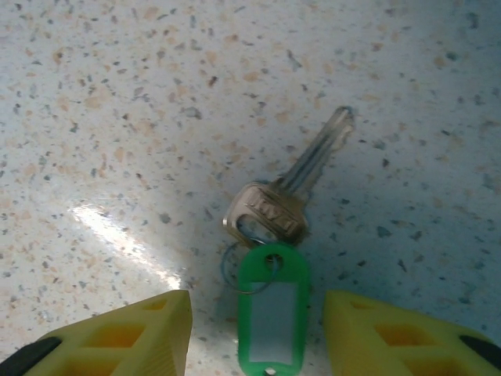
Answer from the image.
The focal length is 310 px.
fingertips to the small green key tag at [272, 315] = 0.9 cm
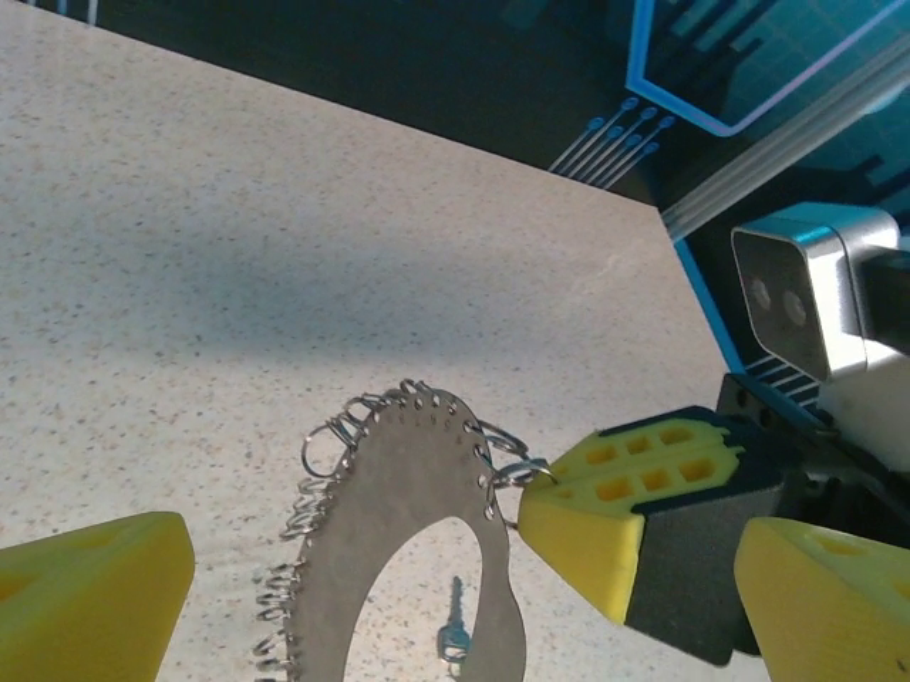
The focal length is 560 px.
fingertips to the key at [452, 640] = 31.6 cm
